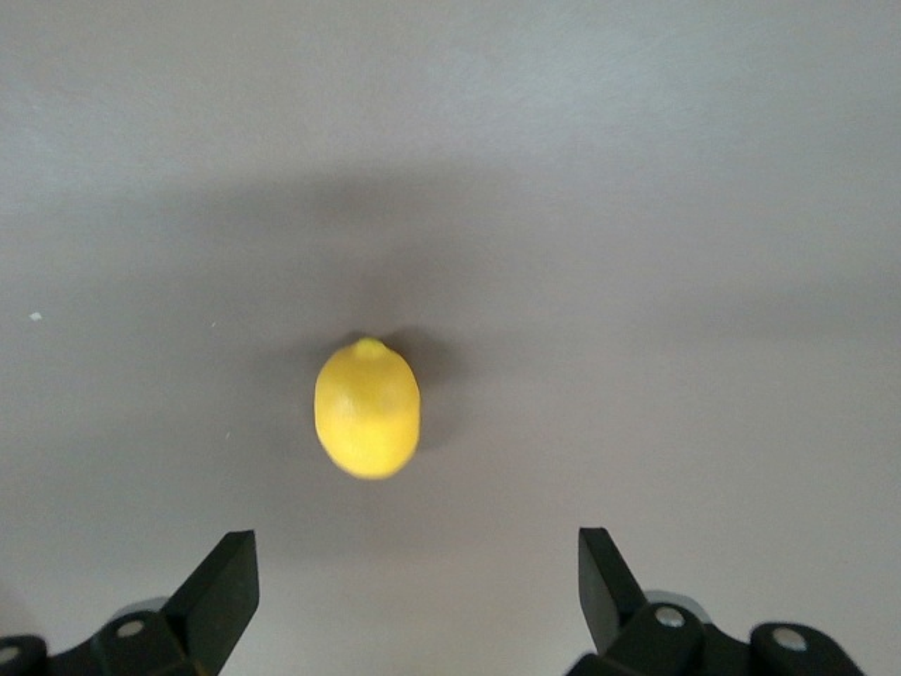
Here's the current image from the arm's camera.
the lemon span across: 6.2 cm.
camera-to-lemon distance: 31.0 cm.
